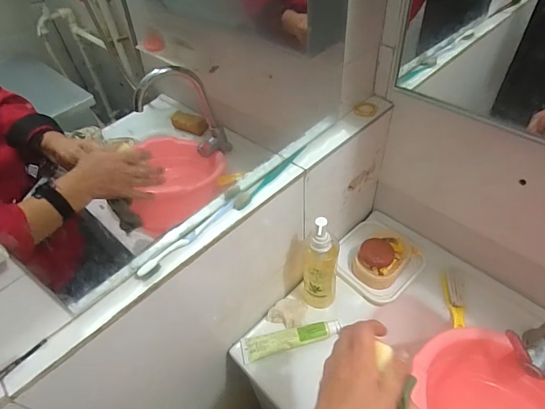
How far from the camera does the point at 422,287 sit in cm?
75.7

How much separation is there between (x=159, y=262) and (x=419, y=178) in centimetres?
54.5

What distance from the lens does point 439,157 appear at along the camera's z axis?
0.701m

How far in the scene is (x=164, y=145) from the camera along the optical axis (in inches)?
44.96

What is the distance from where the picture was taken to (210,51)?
0.979 metres

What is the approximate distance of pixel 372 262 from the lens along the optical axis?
727 millimetres

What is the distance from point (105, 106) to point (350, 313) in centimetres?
156.1

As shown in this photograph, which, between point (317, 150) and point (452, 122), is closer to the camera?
point (317, 150)

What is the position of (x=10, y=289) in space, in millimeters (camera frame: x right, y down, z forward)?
(-255, 83, 350)

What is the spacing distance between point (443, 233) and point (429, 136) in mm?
210

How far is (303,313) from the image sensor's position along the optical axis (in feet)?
2.367

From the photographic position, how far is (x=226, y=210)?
1.680 ft

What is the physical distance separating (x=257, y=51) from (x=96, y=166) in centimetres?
58.7

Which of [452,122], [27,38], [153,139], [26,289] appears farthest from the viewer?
[27,38]

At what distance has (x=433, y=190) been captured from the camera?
73.5 cm

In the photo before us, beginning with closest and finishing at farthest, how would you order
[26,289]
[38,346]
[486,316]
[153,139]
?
1. [26,289]
2. [38,346]
3. [486,316]
4. [153,139]

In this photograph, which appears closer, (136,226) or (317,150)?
(317,150)

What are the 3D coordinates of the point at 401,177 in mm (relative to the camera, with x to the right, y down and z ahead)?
(274, -58, 768)

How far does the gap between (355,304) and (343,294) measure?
33 mm

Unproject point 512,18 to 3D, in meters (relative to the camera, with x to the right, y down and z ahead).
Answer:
(0.593, -0.460, 0.893)

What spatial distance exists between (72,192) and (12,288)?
0.292 meters

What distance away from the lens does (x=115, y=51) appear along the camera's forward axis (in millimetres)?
1280

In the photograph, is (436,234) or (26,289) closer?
(26,289)
